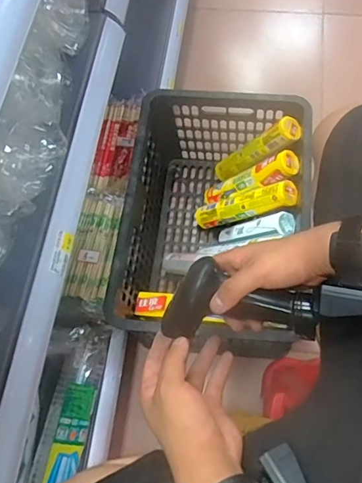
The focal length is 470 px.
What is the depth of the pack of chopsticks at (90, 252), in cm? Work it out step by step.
Endpoints: (108, 191), (83, 310)
True size ≈ 22.5 cm
Size in the image = sqrt((108 - 83)^2 + (310 - 191)^2) = 122 px
Depth = focal length * true size / size in the image = 470 * 22.5 / 122 = 86.7 cm
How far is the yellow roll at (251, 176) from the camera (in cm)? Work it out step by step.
Endpoints: (206, 203), (298, 157)
True size ≈ 22.3 cm
Size in the image = sqrt((298 - 206)^2 + (203 - 157)^2) = 103 px
Depth = focal length * true size / size in the image = 470 * 22.3 / 103 = 101.8 cm
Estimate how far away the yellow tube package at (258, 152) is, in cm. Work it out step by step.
Endpoints: (218, 180), (299, 123)
True size ≈ 22.1 cm
Size in the image = sqrt((299 - 218)^2 + (180 - 123)^2) = 99 px
Depth = focal length * true size / size in the image = 470 * 22.1 / 99 = 104.9 cm
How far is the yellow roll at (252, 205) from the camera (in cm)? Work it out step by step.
Endpoints: (194, 219), (298, 190)
True size ≈ 23.1 cm
Size in the image = sqrt((298 - 194)^2 + (219 - 190)^2) = 108 px
Depth = focal length * true size / size in the image = 470 * 23.1 / 108 = 100.5 cm
